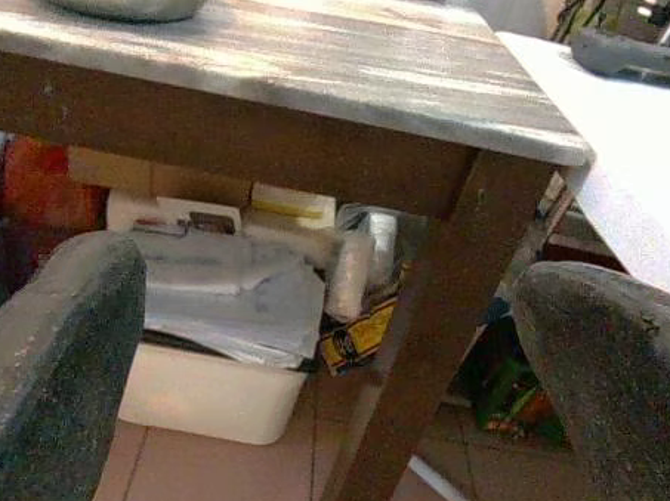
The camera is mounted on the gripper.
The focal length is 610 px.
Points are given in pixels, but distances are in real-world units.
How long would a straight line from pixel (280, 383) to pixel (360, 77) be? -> 59.2 centimeters.
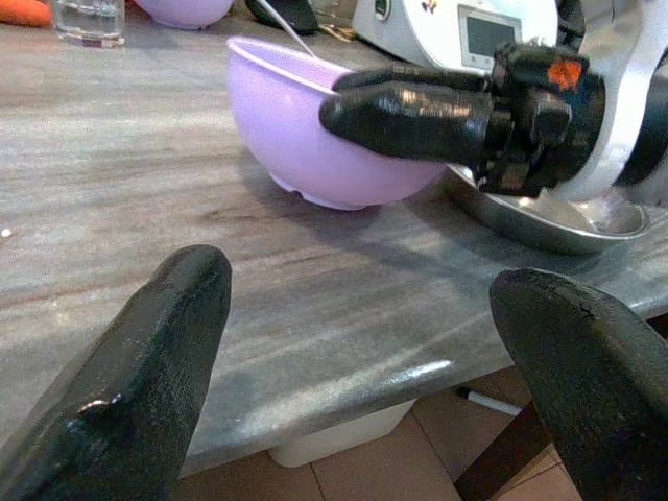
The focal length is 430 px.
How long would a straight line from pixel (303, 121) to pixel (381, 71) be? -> 5.7 centimeters.
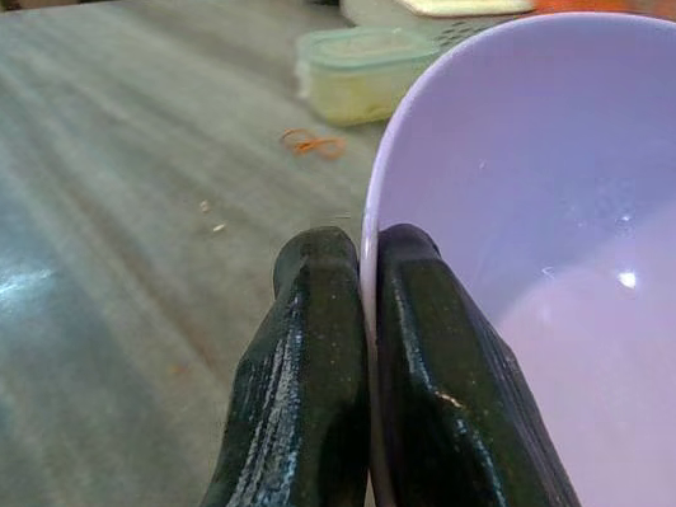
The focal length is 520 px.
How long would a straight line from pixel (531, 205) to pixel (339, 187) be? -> 14.4 centimeters.
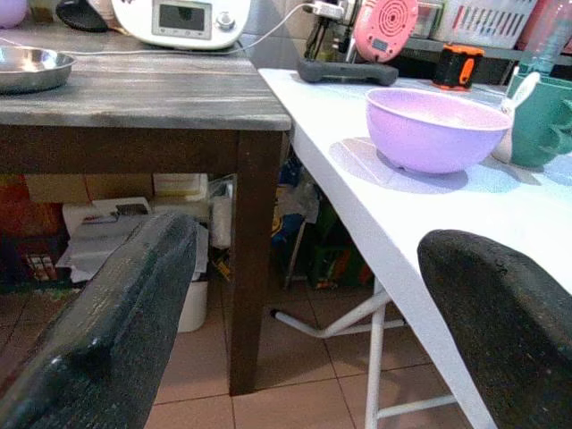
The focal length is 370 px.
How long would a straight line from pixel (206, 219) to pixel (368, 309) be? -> 56.3 centimeters.
